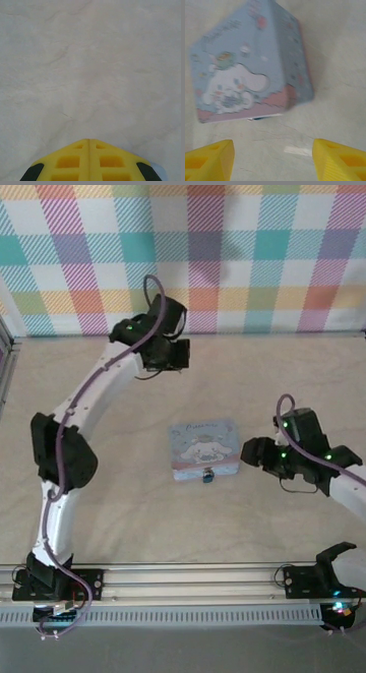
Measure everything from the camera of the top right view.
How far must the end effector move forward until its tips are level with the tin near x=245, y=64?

around 9.7 centimetres

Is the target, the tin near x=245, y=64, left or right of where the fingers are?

left

